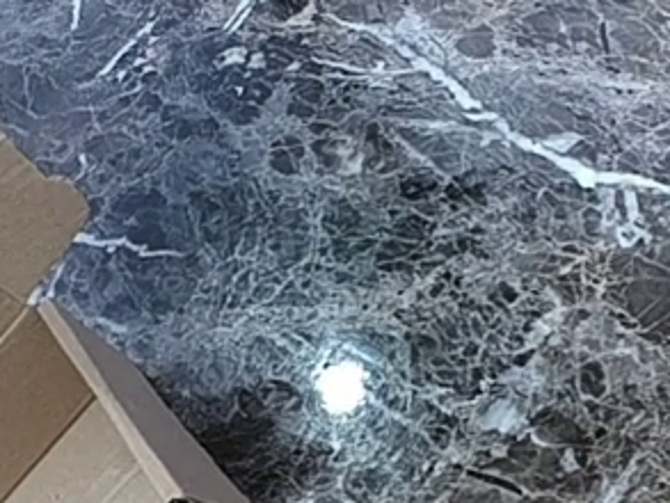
As seen in the photo, which lies farther from the camera: pixel (412, 426) or pixel (19, 492)?
Answer: pixel (19, 492)
Let me know whether pixel (549, 305) is farther from the camera than 10 centimeters.
Answer: Yes
Range to pixel (76, 28)? In centimeters, please. Digits only.
Answer: 40.3
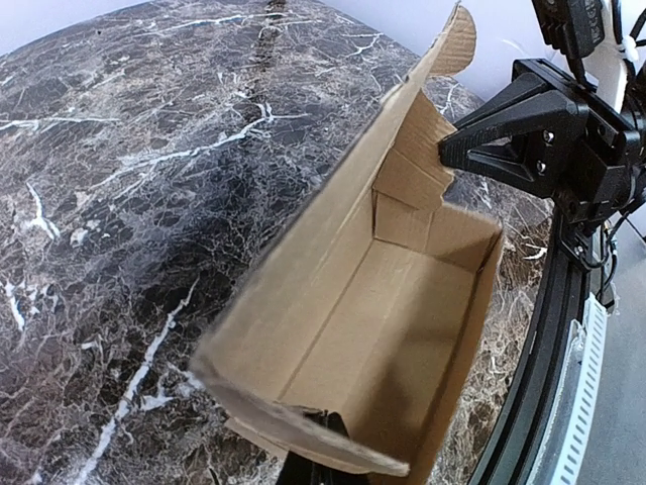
As seen in the photo, which lies farther from the camera: pixel (122, 248) or pixel (187, 189)?
Answer: pixel (187, 189)
Let me know whether pixel (538, 236) is farther from the camera than 64 centimeters.
Answer: No
Range to pixel (450, 284)? In centimeters, please. Digits only.
Answer: 25.1
